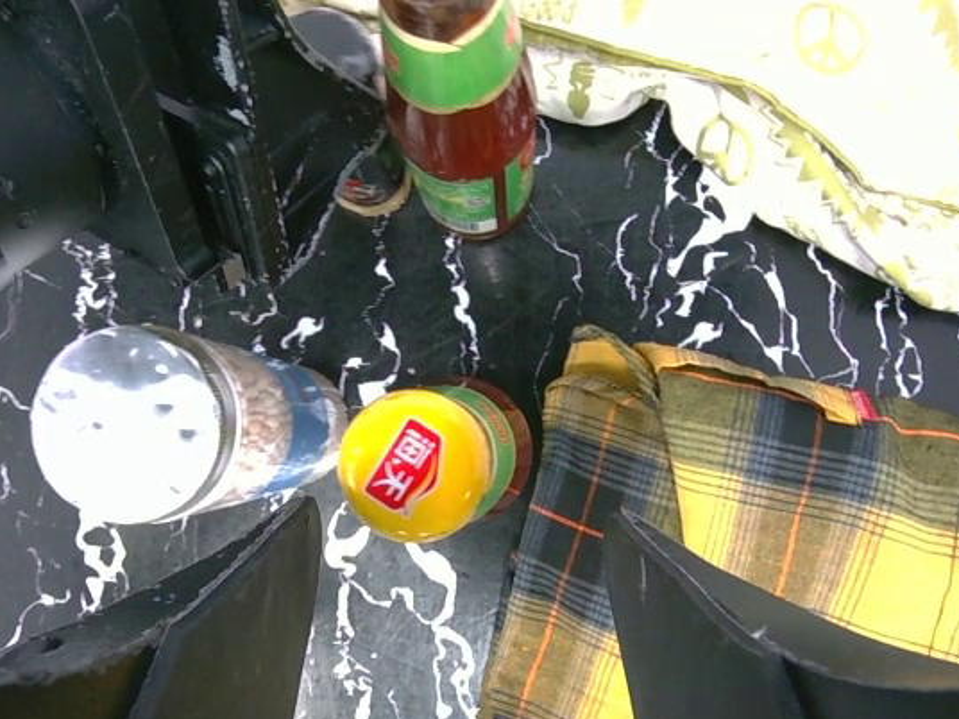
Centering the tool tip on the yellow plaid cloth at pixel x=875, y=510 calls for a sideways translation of 16.4 cm to the right.
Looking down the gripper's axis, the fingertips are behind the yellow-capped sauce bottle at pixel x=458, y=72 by 11.6 cm.
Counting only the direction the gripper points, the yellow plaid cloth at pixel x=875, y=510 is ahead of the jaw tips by 7.2 cm.
